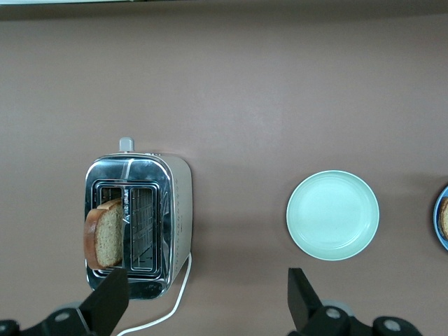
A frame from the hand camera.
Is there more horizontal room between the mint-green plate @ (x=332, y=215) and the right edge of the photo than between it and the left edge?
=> no
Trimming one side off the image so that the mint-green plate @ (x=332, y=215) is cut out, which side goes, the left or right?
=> right
